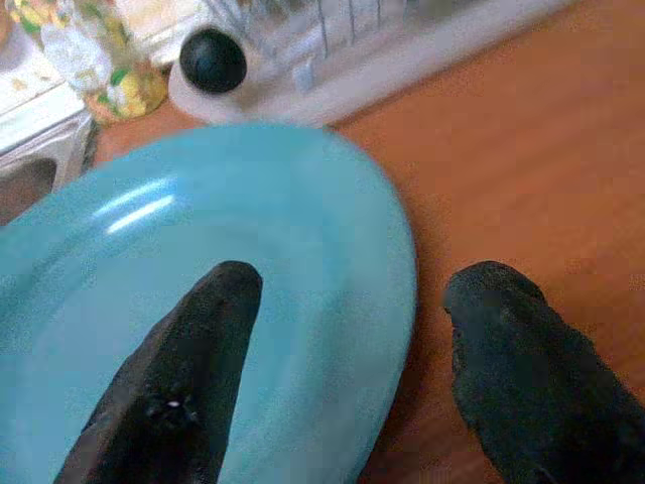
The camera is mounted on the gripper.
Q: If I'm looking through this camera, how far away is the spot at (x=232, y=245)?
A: 19.7 centimetres
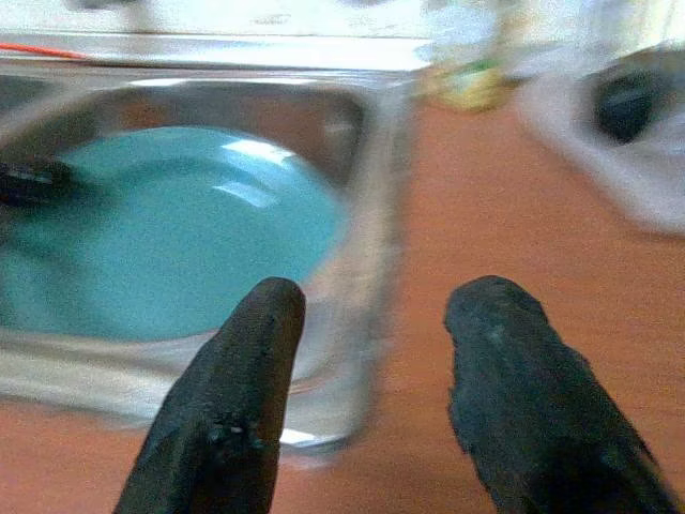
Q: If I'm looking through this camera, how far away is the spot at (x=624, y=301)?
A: 20.6 centimetres
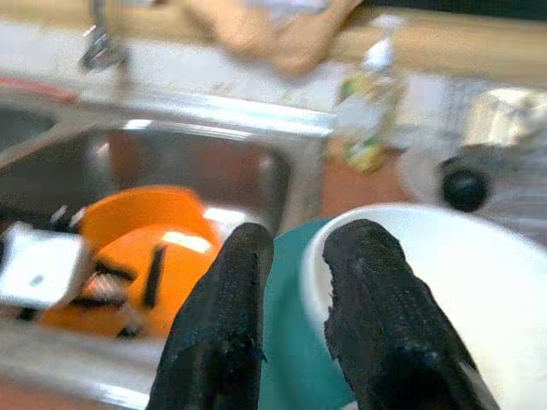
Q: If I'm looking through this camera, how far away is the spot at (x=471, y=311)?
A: 23.3 centimetres
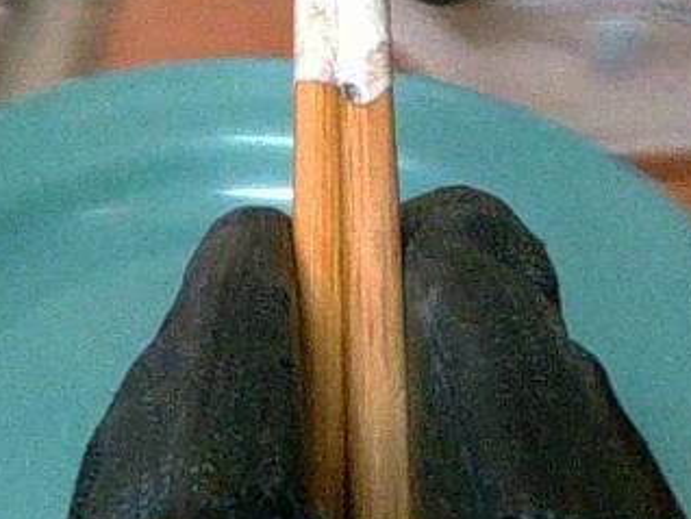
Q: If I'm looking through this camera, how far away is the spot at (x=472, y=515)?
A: 6.2 centimetres
